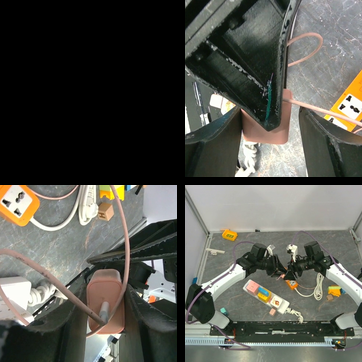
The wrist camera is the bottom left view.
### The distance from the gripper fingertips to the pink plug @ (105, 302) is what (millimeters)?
24

